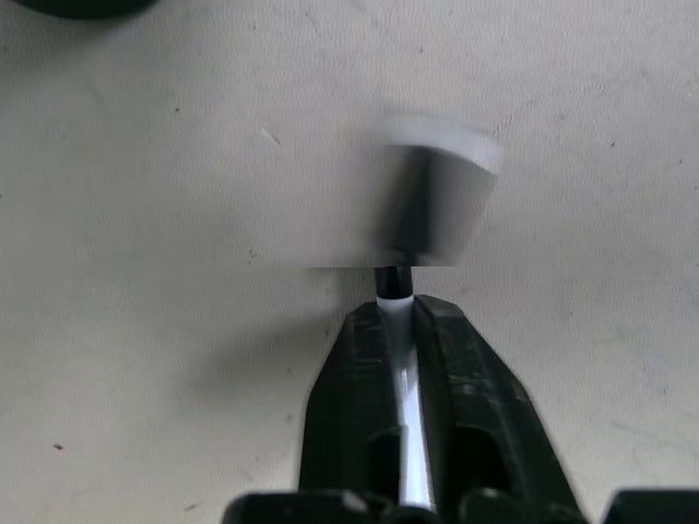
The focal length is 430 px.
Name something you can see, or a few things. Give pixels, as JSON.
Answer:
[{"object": "white marker", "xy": [407, 393]}]

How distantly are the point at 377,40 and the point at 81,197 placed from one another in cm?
7.3

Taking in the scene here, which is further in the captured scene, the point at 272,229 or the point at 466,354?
the point at 272,229

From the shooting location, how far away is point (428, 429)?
81 millimetres

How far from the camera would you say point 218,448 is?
117mm

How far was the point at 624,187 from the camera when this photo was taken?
9.7cm

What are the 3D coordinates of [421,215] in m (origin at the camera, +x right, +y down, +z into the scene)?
(0.016, -0.011, 0.096)

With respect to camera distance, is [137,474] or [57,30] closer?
[57,30]

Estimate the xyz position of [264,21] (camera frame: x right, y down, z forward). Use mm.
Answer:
(-17, -49, 86)

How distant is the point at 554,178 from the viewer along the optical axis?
0.095 meters

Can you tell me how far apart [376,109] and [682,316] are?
0.092m

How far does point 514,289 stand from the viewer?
0.103 metres

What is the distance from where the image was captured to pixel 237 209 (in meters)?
0.097

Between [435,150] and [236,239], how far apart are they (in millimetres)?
49

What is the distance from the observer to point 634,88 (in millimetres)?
91

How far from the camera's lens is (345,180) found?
0.309 feet

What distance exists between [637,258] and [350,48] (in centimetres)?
8.2
